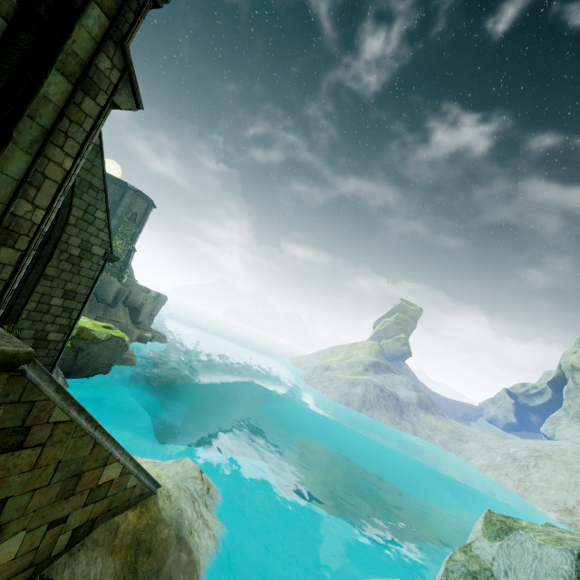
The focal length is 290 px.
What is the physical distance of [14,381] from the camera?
3.87 m

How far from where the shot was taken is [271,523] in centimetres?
1084

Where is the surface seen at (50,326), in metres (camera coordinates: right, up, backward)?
(-8.12, -1.24, -9.82)

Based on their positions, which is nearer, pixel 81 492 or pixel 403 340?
pixel 81 492

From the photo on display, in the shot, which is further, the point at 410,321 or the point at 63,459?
the point at 410,321

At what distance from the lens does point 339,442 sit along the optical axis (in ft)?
111

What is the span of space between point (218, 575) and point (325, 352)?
2712 inches

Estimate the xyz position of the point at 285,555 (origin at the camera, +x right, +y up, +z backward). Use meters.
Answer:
(-0.16, -8.73, -9.52)

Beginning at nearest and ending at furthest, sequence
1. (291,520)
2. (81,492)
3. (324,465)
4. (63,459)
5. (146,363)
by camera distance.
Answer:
1. (63,459)
2. (81,492)
3. (291,520)
4. (324,465)
5. (146,363)

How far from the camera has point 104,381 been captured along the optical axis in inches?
738

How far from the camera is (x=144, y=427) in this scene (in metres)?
16.7

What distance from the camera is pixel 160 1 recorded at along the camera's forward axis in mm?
6203

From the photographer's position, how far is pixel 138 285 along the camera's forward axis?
120ft

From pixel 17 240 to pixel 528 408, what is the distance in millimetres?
76254

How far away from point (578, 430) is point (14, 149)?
5499 cm

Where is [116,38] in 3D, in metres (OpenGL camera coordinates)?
(-3.39, 4.92, -5.67)

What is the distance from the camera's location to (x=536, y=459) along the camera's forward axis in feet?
103

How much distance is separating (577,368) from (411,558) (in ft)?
153

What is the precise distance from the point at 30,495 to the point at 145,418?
15071 millimetres

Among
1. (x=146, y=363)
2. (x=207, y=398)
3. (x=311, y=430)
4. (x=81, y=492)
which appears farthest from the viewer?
(x=207, y=398)

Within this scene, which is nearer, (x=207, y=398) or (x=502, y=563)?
(x=502, y=563)

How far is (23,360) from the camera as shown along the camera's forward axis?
3.51 meters

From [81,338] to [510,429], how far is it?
227ft
